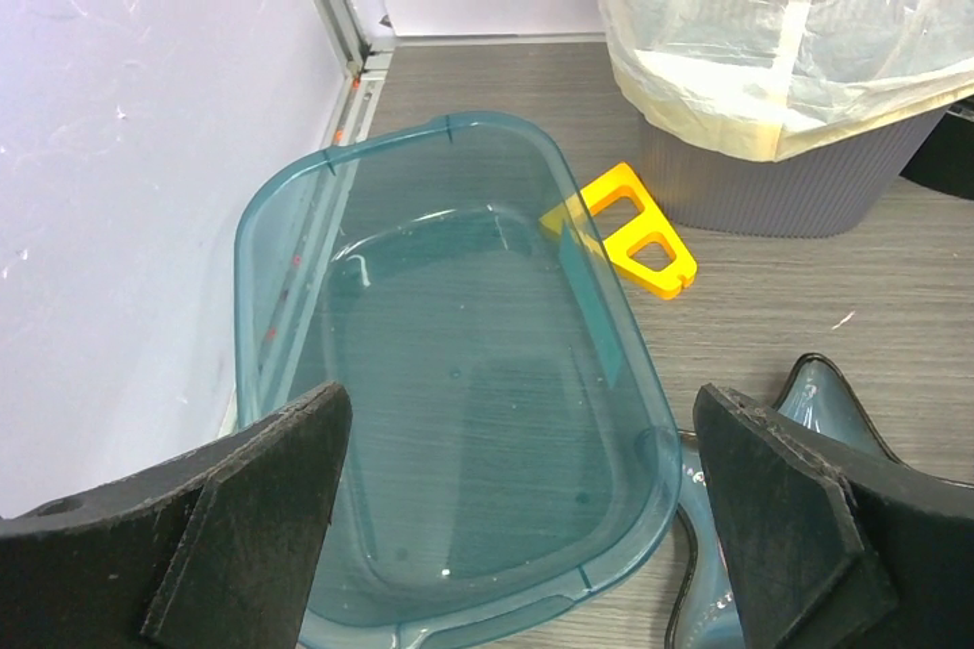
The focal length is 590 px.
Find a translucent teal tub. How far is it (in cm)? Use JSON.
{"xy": [413, 296], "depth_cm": 49.0}
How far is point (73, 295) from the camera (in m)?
0.355
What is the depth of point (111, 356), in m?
0.385
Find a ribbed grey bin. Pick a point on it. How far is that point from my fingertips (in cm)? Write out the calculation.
Where the fingertips would meet: at (529, 398), depth: about 14.9 cm
Ribbed grey bin: at (806, 195), depth: about 43.1 cm
Ahead = object depth - fingertip depth = 43.1 - 14.9 = 28.2 cm
Right of the fingertips: about 19.9 cm
Down from the fingertips: about -11.5 cm
Straight-line distance = sqrt(ahead^2 + right^2 + down^2) = sqrt(28.2^2 + 19.9^2 + (-11.5)^2) = 36.4 cm
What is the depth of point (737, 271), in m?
0.472
